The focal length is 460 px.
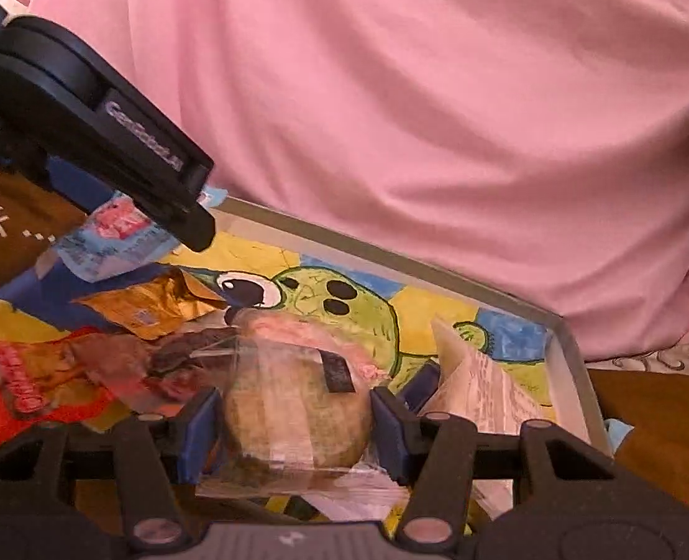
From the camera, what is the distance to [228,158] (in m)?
0.39

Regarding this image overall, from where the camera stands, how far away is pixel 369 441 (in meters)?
0.12

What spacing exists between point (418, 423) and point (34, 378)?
166mm

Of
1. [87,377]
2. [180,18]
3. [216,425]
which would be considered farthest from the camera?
[180,18]

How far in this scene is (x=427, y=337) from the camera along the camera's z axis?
13.50 inches

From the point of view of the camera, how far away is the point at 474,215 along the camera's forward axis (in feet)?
1.22

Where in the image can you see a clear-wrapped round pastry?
(295, 414)

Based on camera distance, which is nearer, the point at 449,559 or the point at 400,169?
the point at 449,559

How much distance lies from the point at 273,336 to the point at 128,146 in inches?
2.87

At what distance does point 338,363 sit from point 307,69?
308 millimetres

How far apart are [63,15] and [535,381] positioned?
564 millimetres

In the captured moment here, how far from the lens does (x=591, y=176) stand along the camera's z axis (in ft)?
1.16

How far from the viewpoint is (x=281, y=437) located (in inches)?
4.68

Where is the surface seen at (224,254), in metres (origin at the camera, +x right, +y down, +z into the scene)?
(-0.097, -0.021, 0.367)

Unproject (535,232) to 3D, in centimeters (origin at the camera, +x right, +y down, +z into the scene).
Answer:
(16.4, -4.1, 37.1)

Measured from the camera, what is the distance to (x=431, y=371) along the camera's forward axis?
0.944 ft

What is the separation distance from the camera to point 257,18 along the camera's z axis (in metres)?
0.36

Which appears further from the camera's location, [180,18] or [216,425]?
[180,18]
